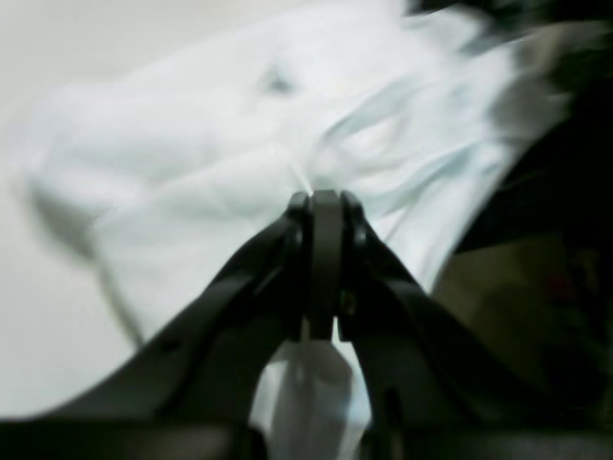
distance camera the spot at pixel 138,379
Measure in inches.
The depth is 2.2in.
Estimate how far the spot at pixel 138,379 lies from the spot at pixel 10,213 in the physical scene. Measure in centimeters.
Best guess: 16.5cm.
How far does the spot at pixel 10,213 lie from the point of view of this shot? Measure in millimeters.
Roughly 170mm from the viewpoint.
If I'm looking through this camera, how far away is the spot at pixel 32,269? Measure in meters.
The camera is 0.169m from the spot at pixel 32,269.
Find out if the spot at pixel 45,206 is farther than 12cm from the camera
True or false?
true
